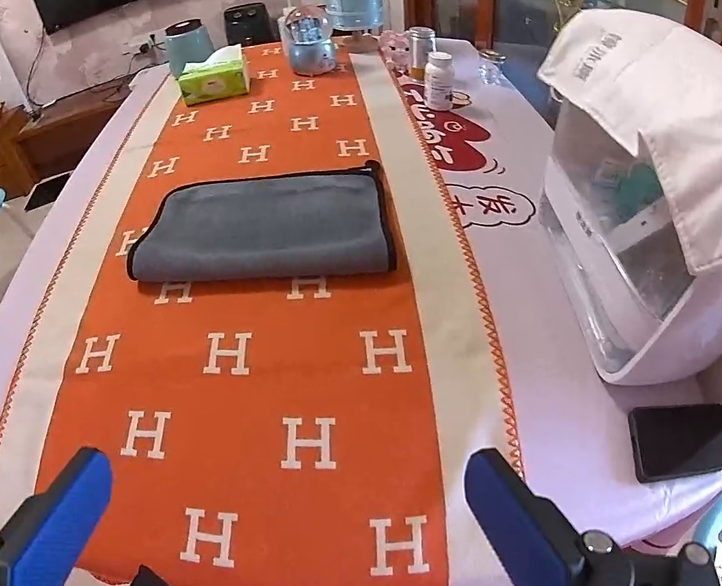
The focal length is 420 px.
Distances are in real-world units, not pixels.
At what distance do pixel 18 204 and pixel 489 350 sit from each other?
2.702m

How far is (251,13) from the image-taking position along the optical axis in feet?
5.714

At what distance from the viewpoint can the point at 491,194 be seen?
0.547m

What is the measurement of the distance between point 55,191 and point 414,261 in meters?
2.382

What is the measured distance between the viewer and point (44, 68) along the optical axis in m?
1.806

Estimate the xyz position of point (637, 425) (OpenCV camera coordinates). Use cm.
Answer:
(27.2, 11.7, 32.6)

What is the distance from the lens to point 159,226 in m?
0.486

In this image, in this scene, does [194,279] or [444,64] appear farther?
[444,64]

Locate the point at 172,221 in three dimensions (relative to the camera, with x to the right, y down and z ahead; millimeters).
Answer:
(-239, -96, 496)

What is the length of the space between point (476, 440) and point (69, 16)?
8.974 feet

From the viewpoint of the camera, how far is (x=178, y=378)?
1.208 feet

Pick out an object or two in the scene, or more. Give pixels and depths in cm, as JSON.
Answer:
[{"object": "table", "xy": [562, 460], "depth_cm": 32.1}, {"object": "white lidded appliance", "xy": [644, 282], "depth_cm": 29.3}]

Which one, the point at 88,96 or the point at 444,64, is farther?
the point at 88,96

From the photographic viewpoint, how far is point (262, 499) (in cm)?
30.0

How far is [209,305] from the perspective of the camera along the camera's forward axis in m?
0.424

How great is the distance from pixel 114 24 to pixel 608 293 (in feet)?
8.700

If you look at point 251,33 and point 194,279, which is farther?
point 251,33

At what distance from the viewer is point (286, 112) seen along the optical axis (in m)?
0.697
